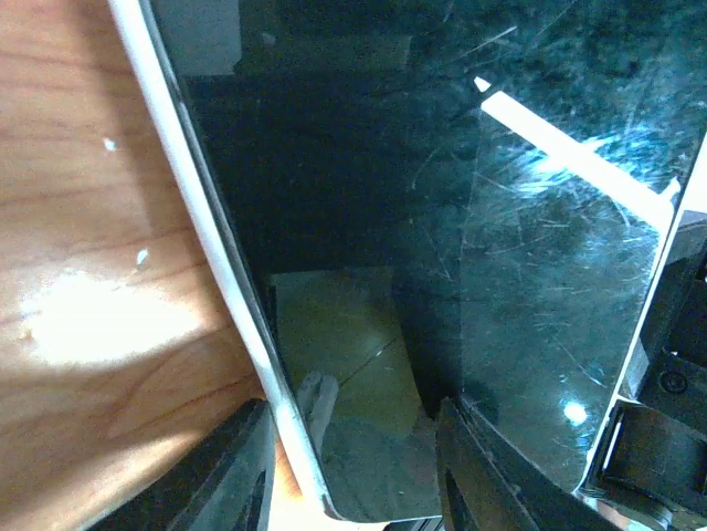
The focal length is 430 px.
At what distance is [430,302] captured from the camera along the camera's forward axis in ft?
0.259

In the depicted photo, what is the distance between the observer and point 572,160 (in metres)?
0.068

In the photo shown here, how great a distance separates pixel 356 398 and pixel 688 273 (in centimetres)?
12.4

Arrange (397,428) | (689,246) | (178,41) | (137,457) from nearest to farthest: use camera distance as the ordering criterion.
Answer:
(178,41), (137,457), (397,428), (689,246)

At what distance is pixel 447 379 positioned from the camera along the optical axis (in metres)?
0.089

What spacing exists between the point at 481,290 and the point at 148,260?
0.186 feet

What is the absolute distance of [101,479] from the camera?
0.070 meters

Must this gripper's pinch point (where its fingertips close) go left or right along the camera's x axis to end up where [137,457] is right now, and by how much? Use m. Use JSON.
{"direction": "left", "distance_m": 0.038}

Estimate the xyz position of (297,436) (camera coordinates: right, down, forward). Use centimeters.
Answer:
(-1.1, 3.7, 9.3)

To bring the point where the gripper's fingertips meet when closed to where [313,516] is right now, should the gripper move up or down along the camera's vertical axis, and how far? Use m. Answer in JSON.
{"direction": "down", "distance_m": 0.042}

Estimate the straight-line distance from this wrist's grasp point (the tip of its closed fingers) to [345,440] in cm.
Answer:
0.4

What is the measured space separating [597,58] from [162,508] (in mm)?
83

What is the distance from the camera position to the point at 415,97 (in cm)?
6.1

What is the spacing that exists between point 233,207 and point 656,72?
6.4 cm

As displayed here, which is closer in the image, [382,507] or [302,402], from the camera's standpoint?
[302,402]

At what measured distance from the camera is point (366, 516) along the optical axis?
0.112 m

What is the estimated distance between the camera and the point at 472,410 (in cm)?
8.2

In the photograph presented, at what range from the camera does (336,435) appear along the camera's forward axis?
0.094 meters

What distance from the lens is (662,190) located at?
0.235 ft

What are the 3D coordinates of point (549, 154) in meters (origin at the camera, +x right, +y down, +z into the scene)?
(0.031, -0.018, 0.067)

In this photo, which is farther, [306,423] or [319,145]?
[306,423]

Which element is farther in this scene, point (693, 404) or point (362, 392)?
point (693, 404)

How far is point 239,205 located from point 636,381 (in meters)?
0.148

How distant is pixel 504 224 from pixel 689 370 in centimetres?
11.9

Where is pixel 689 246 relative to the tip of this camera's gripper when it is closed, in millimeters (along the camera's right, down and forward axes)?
(104, -41, 37)

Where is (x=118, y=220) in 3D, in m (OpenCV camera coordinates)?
(-0.033, -0.006, 0.061)

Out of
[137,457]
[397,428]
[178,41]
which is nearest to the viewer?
[178,41]
